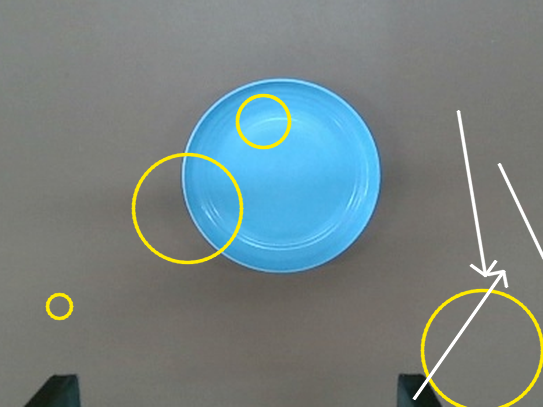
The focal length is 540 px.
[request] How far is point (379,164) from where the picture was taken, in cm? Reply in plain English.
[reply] Its depth is about 55.9 centimetres.
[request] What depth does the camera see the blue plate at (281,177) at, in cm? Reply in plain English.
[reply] It's 55.5 centimetres away.
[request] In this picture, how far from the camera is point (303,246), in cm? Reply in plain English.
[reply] I'd estimate 56.3 centimetres.
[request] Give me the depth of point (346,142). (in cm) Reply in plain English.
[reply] Point (346,142) sits about 54.5 centimetres away.
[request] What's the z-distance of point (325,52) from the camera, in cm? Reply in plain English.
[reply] Point (325,52) sits about 53.2 centimetres away.
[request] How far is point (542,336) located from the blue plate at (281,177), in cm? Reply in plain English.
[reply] Around 34.8 centimetres.
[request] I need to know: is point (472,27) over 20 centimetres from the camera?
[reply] yes
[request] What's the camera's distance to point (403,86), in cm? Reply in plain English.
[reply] 54.0 centimetres or so.
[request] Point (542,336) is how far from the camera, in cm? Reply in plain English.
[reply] Estimated at 60.6 centimetres.
